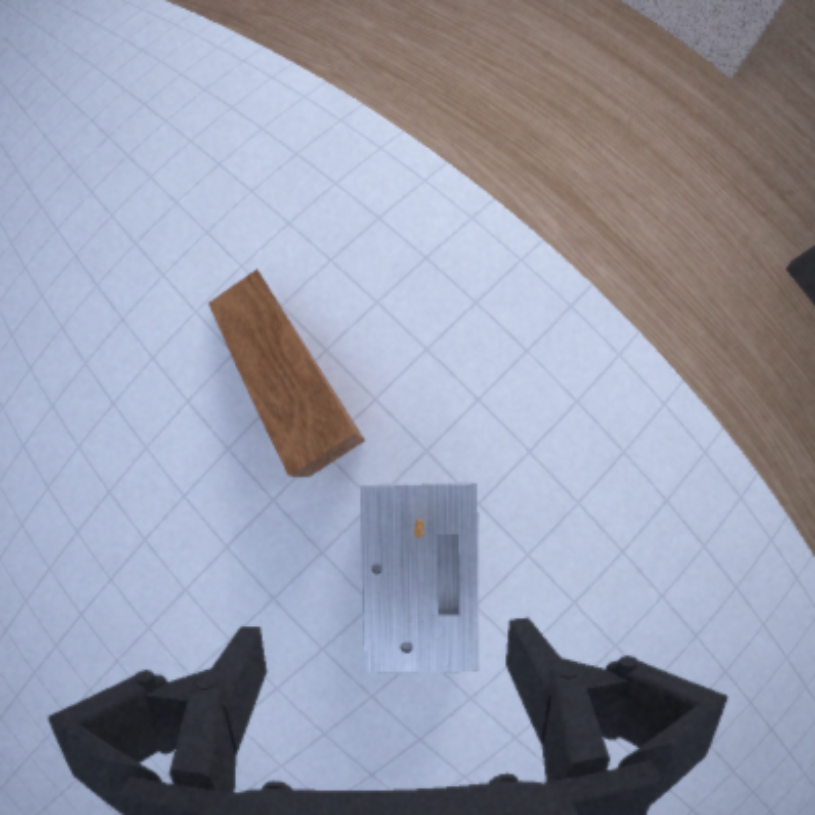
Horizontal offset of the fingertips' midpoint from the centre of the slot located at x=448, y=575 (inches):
0.9
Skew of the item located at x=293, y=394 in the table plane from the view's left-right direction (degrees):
57
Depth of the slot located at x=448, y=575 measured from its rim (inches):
0.5
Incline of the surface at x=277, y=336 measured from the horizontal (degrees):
19
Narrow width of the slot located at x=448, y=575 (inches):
0.4
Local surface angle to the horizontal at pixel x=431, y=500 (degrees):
0
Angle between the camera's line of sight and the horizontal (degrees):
81
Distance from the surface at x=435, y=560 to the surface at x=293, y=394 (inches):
4.7
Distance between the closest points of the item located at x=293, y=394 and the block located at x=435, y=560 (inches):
1.0
